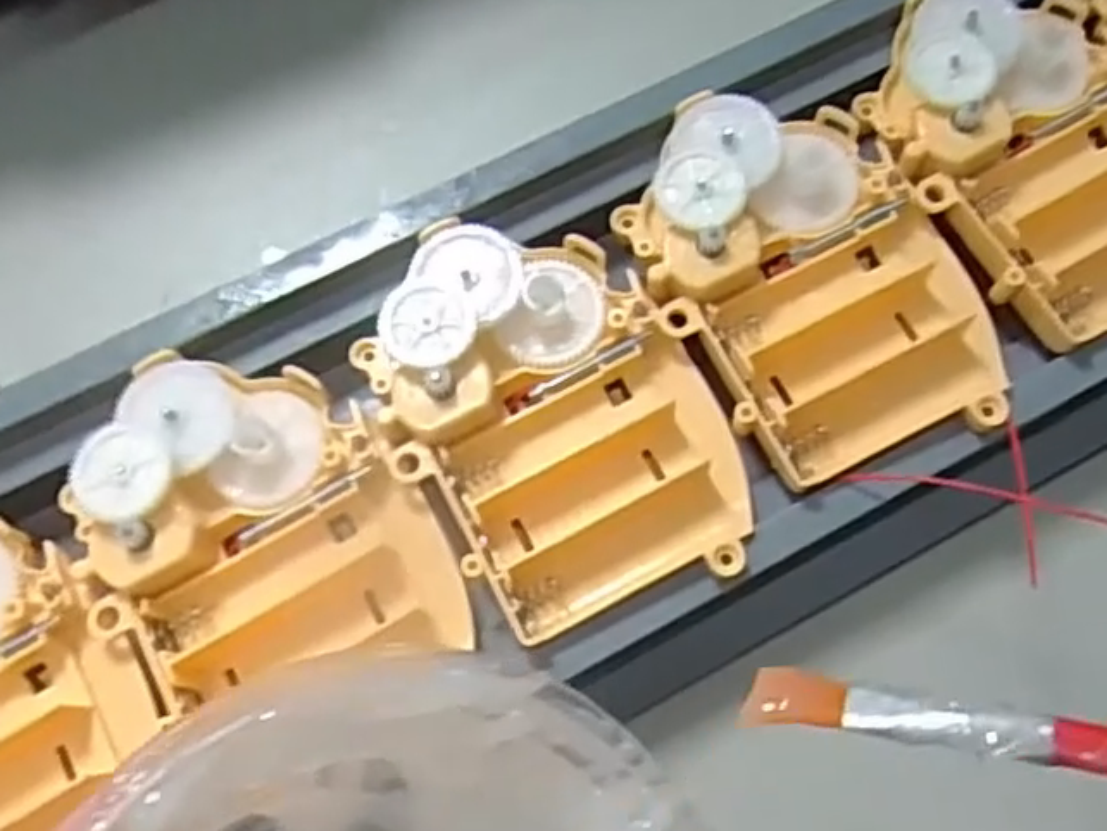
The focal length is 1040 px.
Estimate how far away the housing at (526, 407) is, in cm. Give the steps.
Opposite edges: (440, 220), (580, 624)
Actual size ≈ 10.0 cm
Size in the image = √((580 - 440)² + (624 - 220)²) = 428 px
Depth = focal length × actual size / size in the image = 1040 × 10.0 / 428 = 24.3 cm
